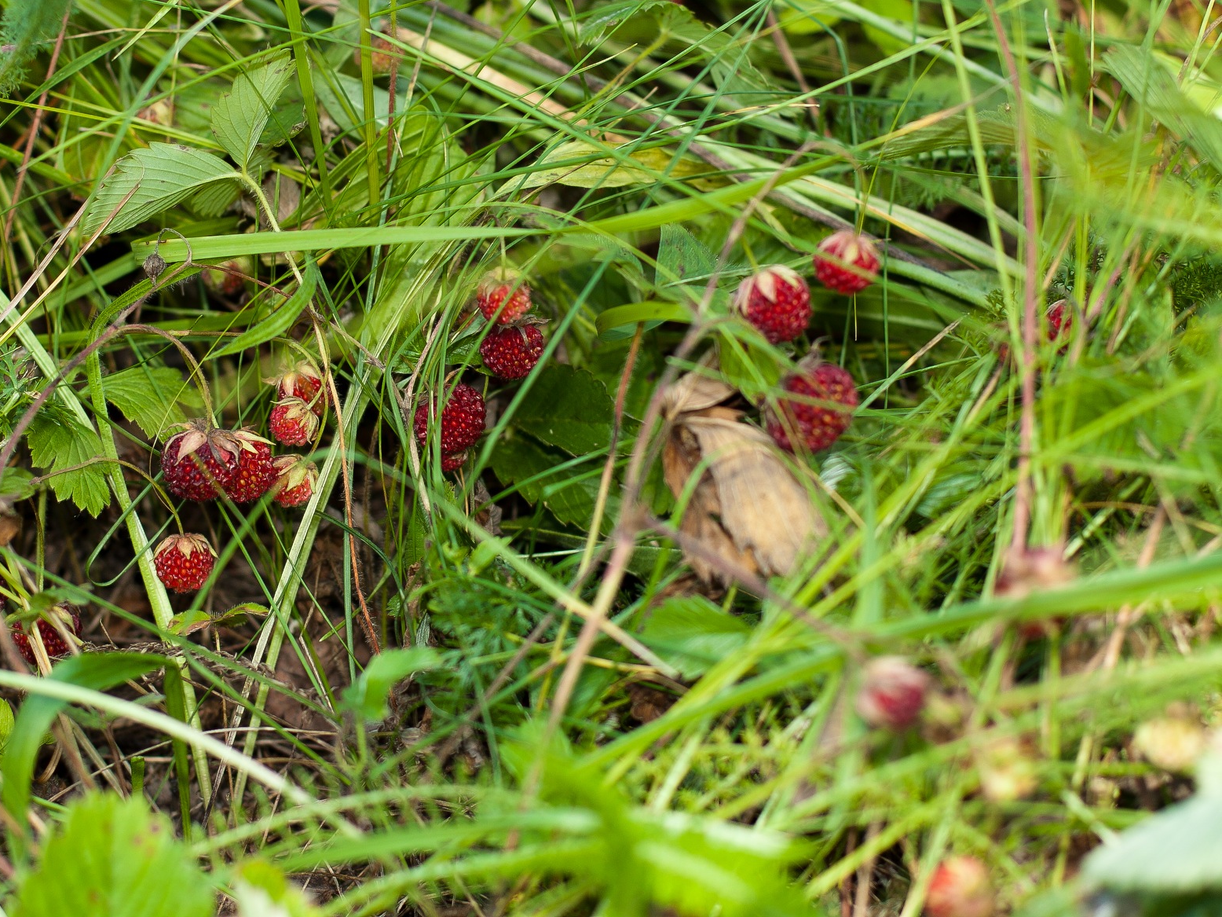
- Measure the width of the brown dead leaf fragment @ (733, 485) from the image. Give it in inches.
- Around 0.8 inches across.
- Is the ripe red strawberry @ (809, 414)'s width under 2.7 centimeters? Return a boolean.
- true
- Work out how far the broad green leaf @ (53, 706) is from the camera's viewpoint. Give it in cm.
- The depth is 18.5 centimeters.
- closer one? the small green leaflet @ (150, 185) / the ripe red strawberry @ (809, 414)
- It's the ripe red strawberry.
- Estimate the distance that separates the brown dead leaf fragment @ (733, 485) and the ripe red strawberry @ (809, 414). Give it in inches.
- They're about 0.7 inches apart.
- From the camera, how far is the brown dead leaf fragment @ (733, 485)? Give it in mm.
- About 194 millimeters.
